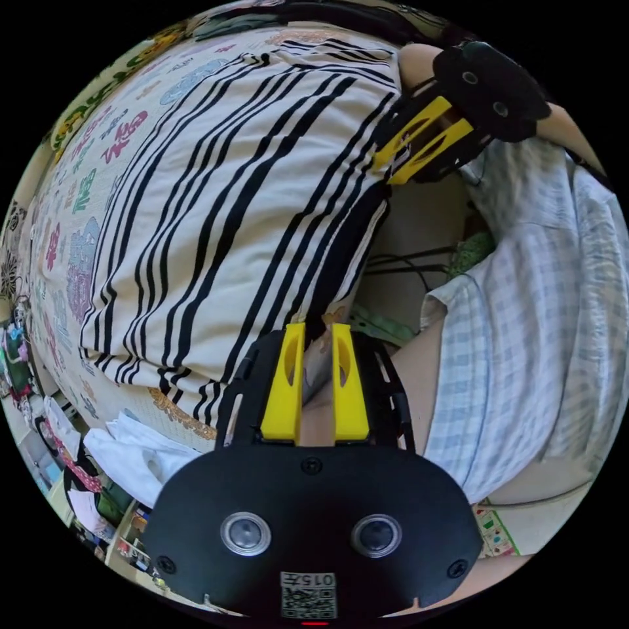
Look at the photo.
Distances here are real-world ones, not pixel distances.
Query: Determine the distance from pixel <180, 314> to pixel <165, 281>. Roughly is fine.
Result: Approximately 0.04m
Query: Determine the distance from pixel <169, 270> to pixel <199, 183>. Roughly is fine.
Result: Approximately 0.10m
Query: Determine the distance from pixel <161, 267> to pixel <280, 450>. Roughly is fine.
Result: Approximately 0.22m
Query: Which has more distance from the camera: pixel <180, 314> or pixel <280, 450>?
Result: Pixel <180, 314>
Query: From this vantage point, how far off is pixel <161, 267>? Roughly is fine.
Result: Approximately 0.15m
Query: Depth estimate for pixel <169, 270>, please. Roughly is fine.
Result: Approximately 0.16m
Query: how far away is pixel <165, 281> from the camera in this shot
Roughly is fine.
Result: Approximately 0.16m
Query: What distance is pixel <190, 191> from the camera at? Roughly is fine.
Result: Approximately 0.15m
